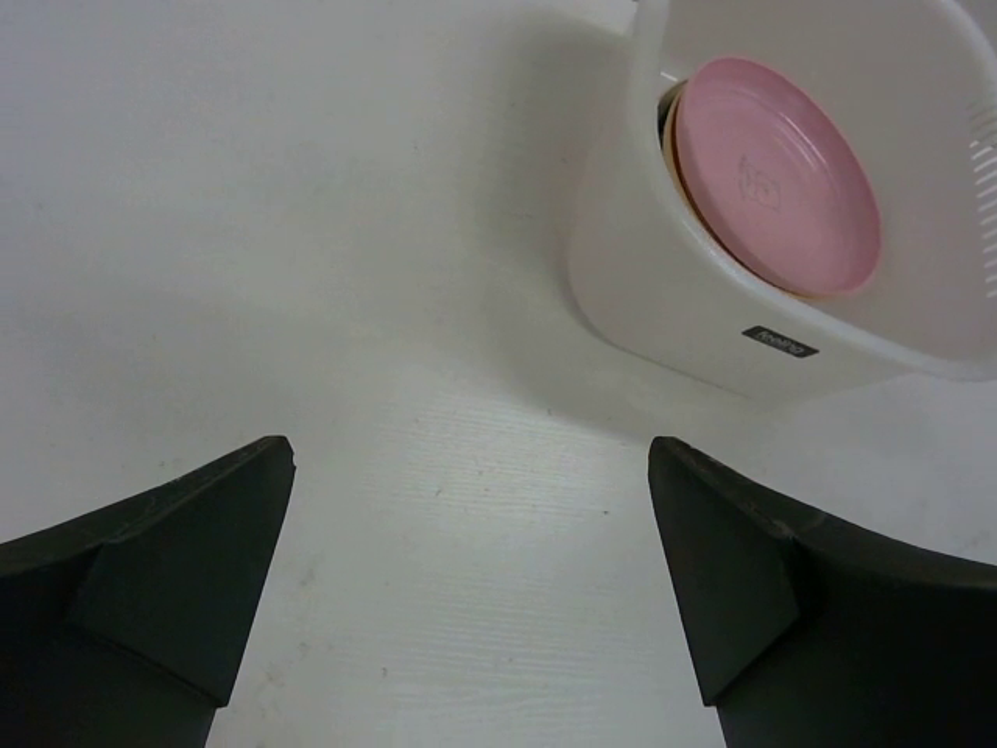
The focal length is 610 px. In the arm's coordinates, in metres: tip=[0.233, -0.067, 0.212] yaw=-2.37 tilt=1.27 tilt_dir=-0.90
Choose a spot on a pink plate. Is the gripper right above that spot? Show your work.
Pink plate: pixel (775, 175)
Going straight down, the gripper lands at: (373, 543)
Offset right in the image ≈ 0.283 m
Offset up in the image ≈ 0.280 m
Image right, in the arm's axes = (cos(yaw), sin(yaw)) = (cos(-2.37), sin(-2.37)) = (-0.717, -0.697)
Image up, in the arm's axes = (-sin(yaw), cos(yaw)) = (0.697, -0.717)
Move = offset right × image right + offset up × image up = 0.283 × (-0.717, -0.697) + 0.280 × (0.697, -0.717) = (-0.008, -0.398) m
New position = tip + move = (0.233, -0.067) + (-0.008, -0.398) = (0.225, -0.465) m
Length of the move = √((-0.008)² + (-0.398)²) = 0.398 m
Lined up (within 0.02 m)? 0.398 ≥ 0.02, so no
